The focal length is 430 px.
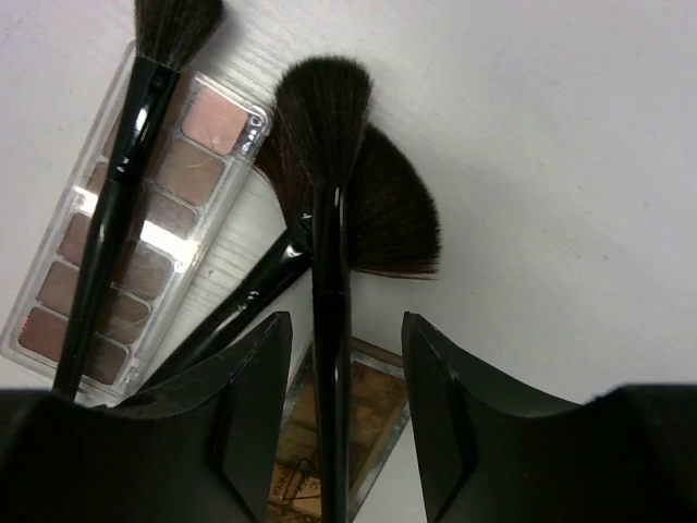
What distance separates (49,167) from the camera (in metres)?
0.154

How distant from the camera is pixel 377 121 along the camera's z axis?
158mm

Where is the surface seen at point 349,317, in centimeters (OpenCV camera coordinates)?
(0.2, 2.1, 16.0)

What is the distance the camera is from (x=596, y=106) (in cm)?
16.2

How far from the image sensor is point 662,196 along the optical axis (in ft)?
0.567

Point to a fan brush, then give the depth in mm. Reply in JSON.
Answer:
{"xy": [387, 223], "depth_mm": 158}

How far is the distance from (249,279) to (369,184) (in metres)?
0.058

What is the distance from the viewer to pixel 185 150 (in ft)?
0.496

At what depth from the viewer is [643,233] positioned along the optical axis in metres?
0.176

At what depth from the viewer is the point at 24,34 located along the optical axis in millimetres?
144

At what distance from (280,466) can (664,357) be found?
0.178 m

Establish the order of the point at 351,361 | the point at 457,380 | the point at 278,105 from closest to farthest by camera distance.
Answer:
1. the point at 457,380
2. the point at 278,105
3. the point at 351,361

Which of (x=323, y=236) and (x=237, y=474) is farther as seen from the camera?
(x=323, y=236)

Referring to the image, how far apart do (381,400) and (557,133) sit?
12.7 cm

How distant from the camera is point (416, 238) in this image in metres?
0.162

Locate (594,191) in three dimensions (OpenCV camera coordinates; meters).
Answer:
(0.100, -0.027, 0.170)

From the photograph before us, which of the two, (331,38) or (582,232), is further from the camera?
(582,232)

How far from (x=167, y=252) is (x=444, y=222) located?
107mm
